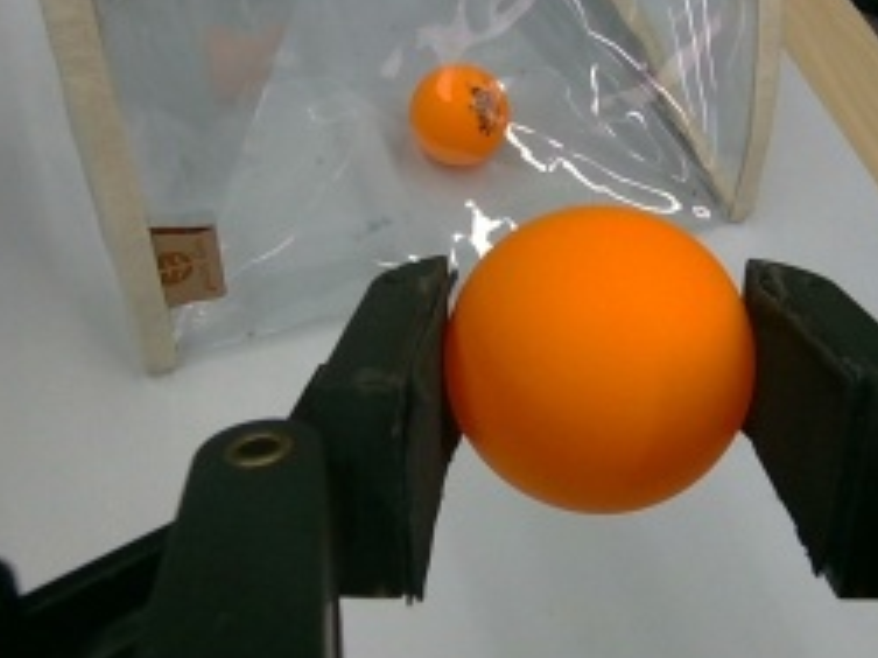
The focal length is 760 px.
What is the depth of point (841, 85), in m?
0.43
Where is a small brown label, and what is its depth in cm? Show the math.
Pixel: (187, 250)
Edge pixels: (158, 269), (219, 256)
Span in the image = sqrt((219 - 158)**2 + (269 - 256)**2) = 62 px
True span ~ 1.8 cm
Depth = focal length * true span / span in the image = 760 * 1.8 / 62 = 22.1 cm
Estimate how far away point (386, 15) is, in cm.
35.1
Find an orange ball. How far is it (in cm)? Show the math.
Pixel: (459, 103)
Edge pixels: (443, 162), (475, 66)
Span in the image = sqrt((475 - 443)**2 + (162 - 66)**2) = 101 px
True span ~ 4.0 cm
Depth = focal length * true span / span in the image = 760 * 4.0 / 101 = 30.1 cm
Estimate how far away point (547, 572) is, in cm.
25.2
